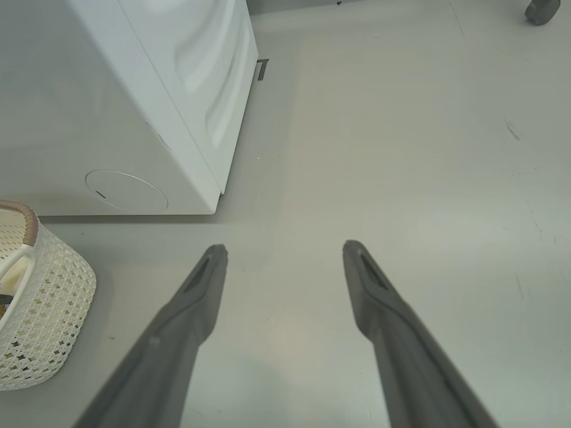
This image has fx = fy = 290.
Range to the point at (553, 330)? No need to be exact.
about 32 cm
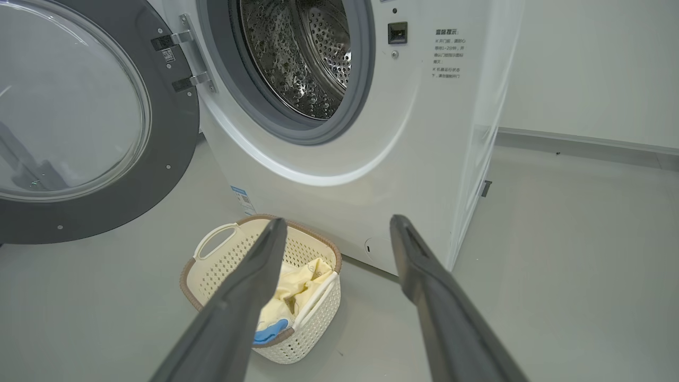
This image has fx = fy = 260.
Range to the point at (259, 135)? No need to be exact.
about 55 cm
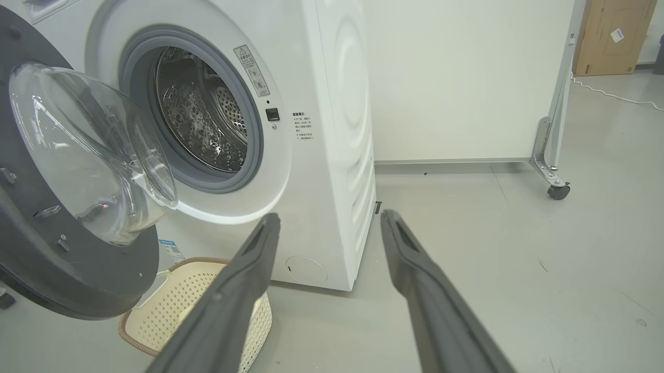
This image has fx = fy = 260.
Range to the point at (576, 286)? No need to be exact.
about 57 cm
